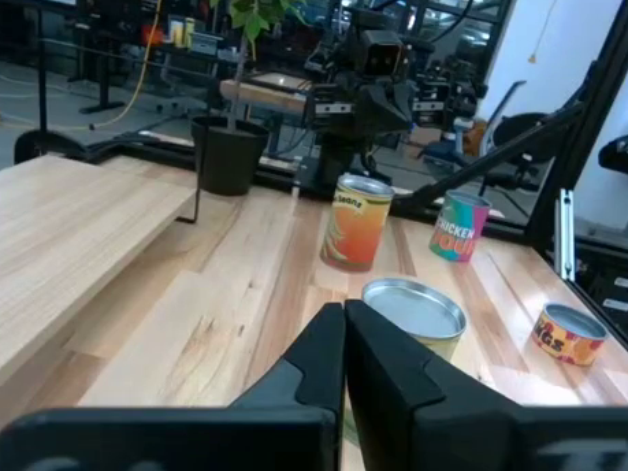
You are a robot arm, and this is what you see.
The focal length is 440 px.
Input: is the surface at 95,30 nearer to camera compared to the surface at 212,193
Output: no
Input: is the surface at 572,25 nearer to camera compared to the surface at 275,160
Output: no
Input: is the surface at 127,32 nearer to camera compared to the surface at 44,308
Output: no
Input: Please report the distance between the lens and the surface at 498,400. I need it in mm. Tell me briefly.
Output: Estimated at 59mm.
